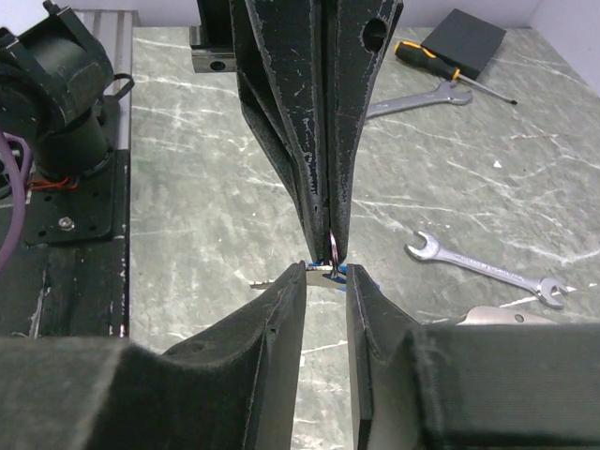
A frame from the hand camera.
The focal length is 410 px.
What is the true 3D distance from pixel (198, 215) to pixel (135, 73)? Approx. 9.7in.
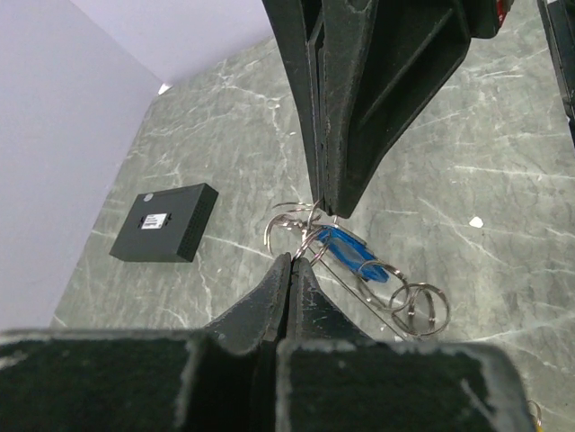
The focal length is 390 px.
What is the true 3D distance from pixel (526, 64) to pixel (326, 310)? Approx. 13.8in.
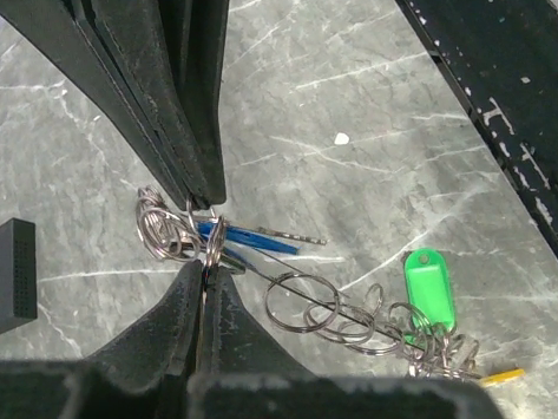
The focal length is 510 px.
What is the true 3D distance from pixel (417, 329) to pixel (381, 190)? Approx. 3.4in.
